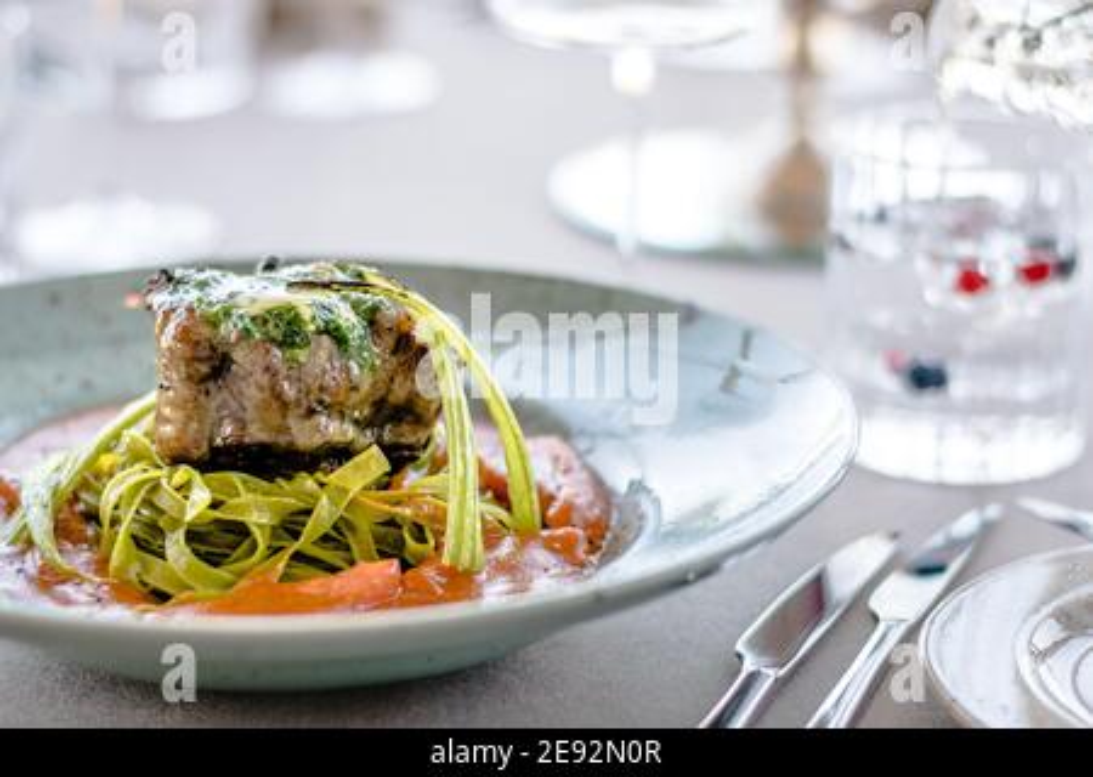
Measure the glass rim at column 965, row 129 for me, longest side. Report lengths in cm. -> 7.1
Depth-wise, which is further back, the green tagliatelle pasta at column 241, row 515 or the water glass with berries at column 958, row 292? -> water glass with berries
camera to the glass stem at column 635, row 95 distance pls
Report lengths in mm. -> 951
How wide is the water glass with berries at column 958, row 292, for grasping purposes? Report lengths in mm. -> 72
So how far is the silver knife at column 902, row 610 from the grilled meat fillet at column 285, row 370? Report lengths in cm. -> 15.9
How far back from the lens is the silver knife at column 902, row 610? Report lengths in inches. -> 28.3
